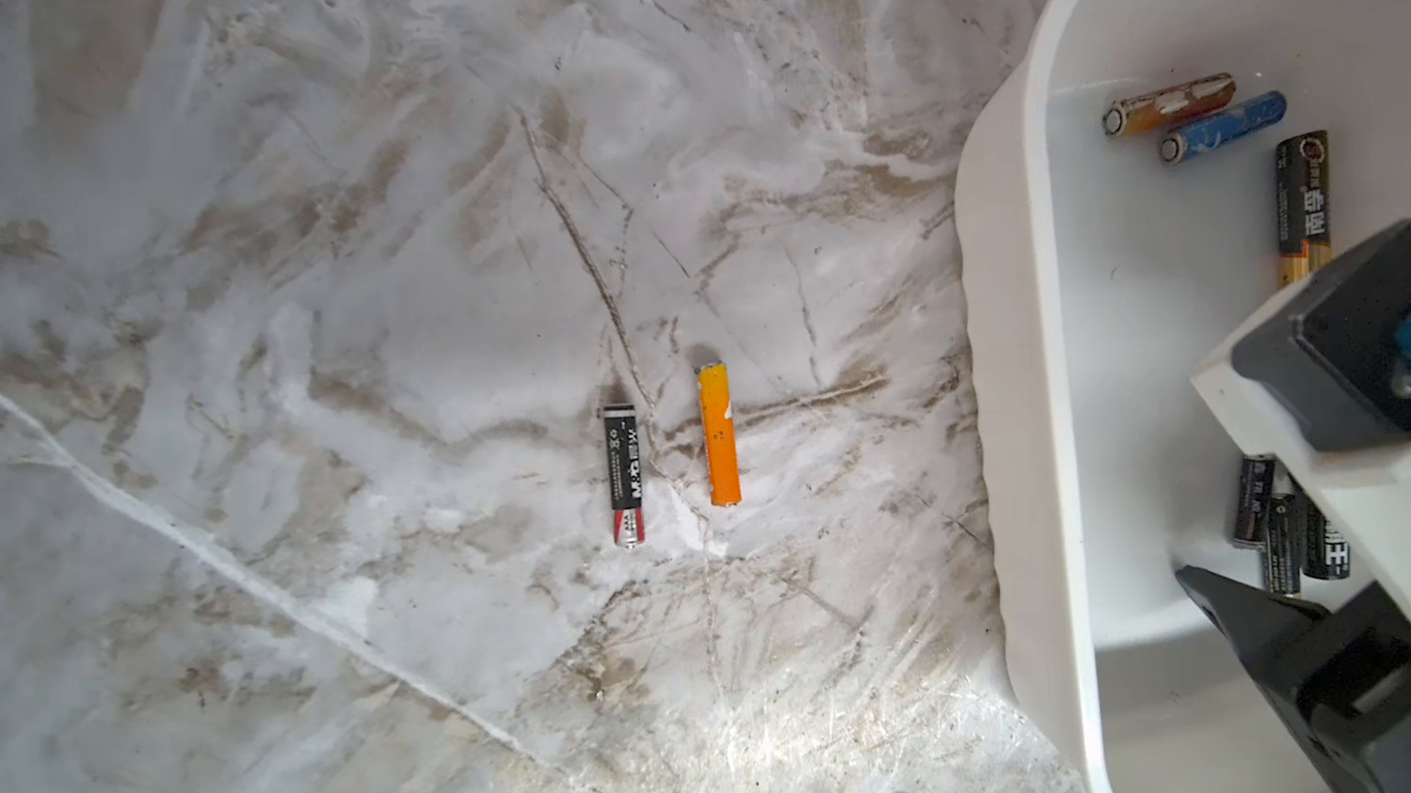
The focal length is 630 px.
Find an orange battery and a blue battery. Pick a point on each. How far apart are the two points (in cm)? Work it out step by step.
Orange battery: at (712, 379), depth ≈ 20.1 cm
Blue battery: at (1258, 113), depth ≈ 21.8 cm
Gap across the image ≈ 20.7 cm
Depth gap = 21.8 - 20.1 = 1.7 cm
Distance = √(gap across the image² + depth gap²) = √(20.7² + 1.7²) = 20.8 cm
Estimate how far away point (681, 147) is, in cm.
20.0
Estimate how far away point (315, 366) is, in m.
0.191
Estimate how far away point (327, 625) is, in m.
0.200
